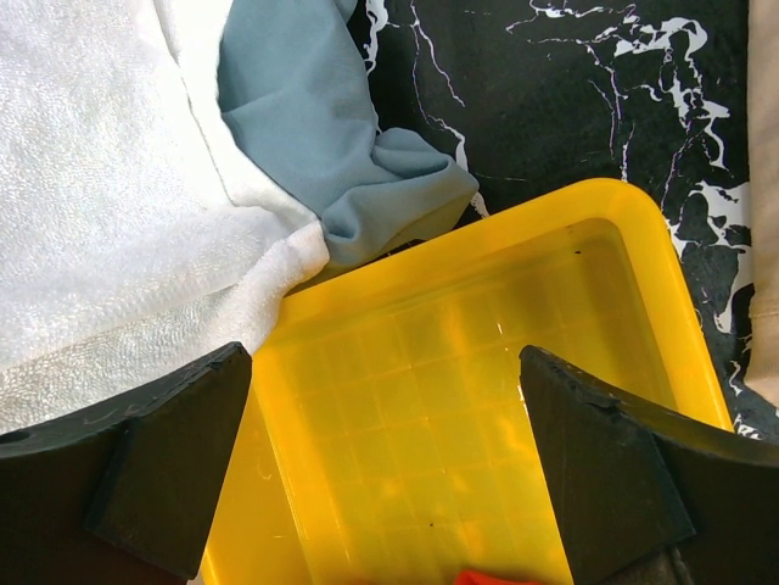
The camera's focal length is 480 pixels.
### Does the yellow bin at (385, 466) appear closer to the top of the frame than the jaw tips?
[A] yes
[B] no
[B]

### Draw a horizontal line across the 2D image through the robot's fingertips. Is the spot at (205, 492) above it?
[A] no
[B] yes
[A]

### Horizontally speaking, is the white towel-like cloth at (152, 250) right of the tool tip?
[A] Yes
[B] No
[B]

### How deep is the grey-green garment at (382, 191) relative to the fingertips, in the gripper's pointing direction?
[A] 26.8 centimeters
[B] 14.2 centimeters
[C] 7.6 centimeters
[C]

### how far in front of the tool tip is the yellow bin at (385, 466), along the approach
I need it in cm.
1.5 centimeters.

